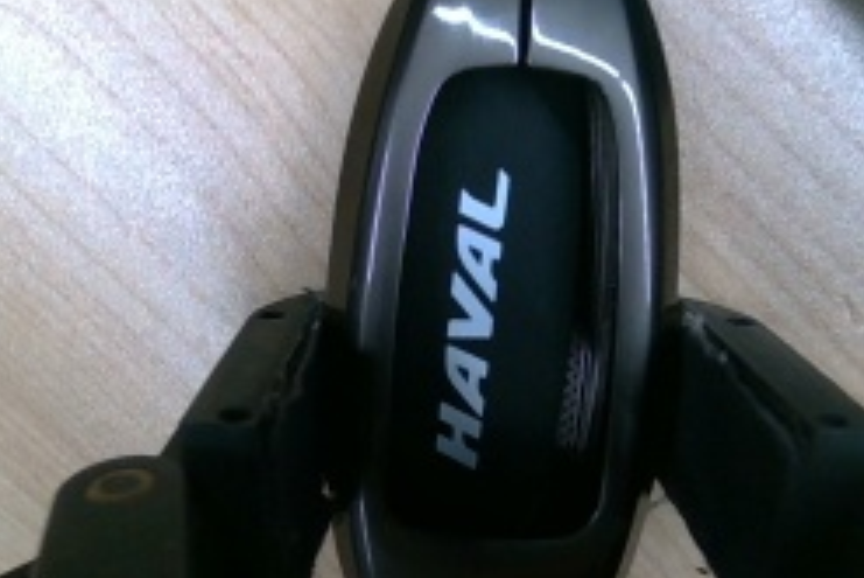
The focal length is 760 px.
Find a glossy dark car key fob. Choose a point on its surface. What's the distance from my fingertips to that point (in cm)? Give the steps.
Where the fingertips would meet: at (492, 373), depth ≈ 11.2 cm
Glossy dark car key fob: at (501, 246), depth ≈ 7.8 cm
Ahead = object depth - fingertip depth = 7.8 - 11.2 = -3.4 cm
Right of the fingertips ≈ -0.2 cm
Down from the fingertips ≈ -1.5 cm
Total distance = √(ahead² + right² + down²) = √((-3.4)² + (-0.2)² + (-1.5)²) = 3.7 cm
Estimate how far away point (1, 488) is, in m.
0.113
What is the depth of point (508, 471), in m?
0.083
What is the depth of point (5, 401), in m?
0.108
